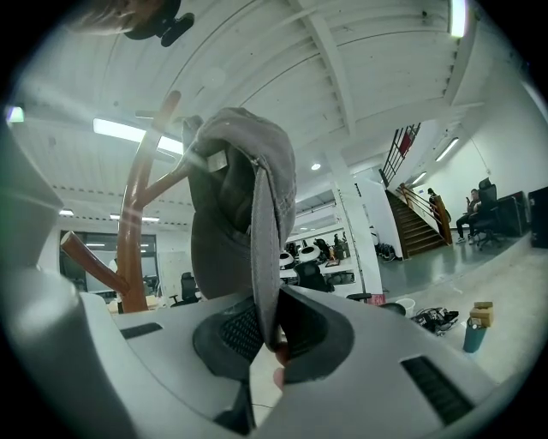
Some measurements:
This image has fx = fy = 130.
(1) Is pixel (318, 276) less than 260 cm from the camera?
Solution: Yes
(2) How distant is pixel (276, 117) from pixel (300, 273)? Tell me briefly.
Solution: Roughly 182 cm in a straight line.
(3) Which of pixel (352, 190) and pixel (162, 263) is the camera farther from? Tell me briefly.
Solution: Looks like pixel (162, 263).
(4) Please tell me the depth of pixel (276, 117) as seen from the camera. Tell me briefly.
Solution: Depth: 139 cm.
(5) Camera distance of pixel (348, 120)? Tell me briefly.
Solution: 130 cm from the camera.
